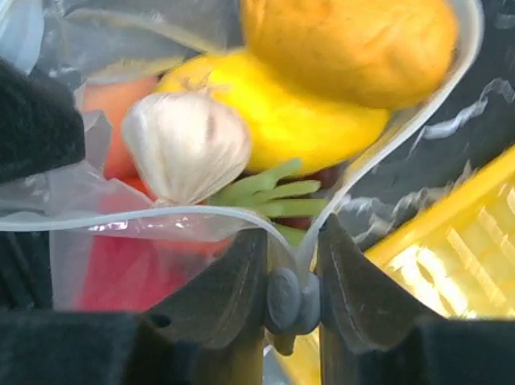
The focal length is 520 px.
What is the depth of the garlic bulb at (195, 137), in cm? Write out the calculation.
True span ≈ 3.9 cm
Edge pixels: (136, 167), (240, 115)
Span in pixels = √((240 - 136)² + (167 - 115)²) = 116 px
Distance = focal length × true span / span in pixels = 520 × 3.9 / 116 = 17.5 cm
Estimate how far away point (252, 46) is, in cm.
19.7
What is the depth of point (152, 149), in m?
0.16
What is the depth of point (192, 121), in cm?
16.4
